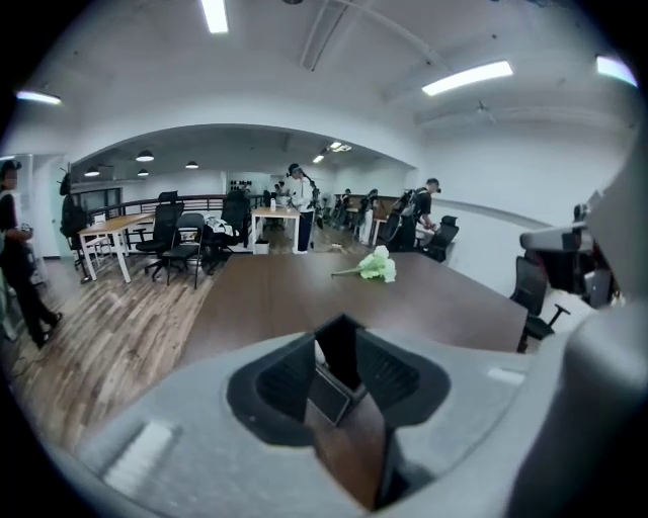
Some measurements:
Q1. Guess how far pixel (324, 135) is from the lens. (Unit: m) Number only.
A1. 2.163

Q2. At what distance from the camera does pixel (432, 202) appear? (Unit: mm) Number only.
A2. 3030

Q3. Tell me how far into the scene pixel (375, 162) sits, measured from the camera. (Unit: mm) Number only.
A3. 4493

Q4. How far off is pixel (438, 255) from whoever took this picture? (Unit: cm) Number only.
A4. 214.6

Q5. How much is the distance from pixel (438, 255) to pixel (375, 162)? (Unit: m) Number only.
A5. 3.903

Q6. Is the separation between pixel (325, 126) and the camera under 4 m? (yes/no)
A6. yes

